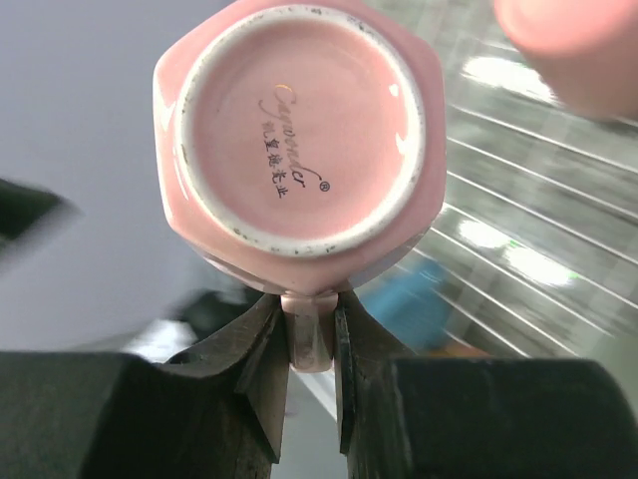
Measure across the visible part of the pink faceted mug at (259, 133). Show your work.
Actual size ≈ 7.1 cm
Endpoints: (158, 62), (415, 244)
Size in pixels = √((415 - 158)² + (244 - 62)²) = 315 px
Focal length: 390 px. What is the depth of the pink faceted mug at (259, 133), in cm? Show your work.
Depth = focal length × actual size / size in pixels = 390 × 7.1 / 315 = 8.8 cm
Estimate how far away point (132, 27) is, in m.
0.556
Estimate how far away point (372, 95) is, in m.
0.083
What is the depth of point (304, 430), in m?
0.580
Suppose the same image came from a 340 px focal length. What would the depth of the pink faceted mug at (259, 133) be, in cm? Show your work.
Depth = focal length × actual size / size in pixels = 340 × 7.1 / 315 = 7.7 cm
